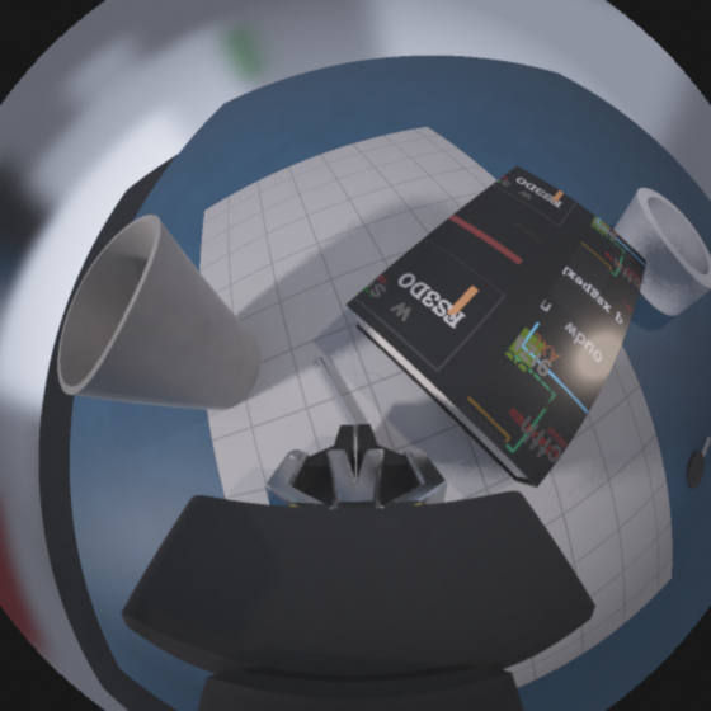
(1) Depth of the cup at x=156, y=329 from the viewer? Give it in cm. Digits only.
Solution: 7.3
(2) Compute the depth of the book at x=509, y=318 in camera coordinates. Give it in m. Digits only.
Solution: 0.110
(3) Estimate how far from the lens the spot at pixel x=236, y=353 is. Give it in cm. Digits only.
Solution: 12.7
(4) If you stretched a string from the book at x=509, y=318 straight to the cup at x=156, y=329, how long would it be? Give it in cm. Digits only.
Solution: 14.3
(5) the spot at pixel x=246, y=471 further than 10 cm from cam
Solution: Yes.
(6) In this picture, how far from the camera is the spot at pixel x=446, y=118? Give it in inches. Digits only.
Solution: 8.9
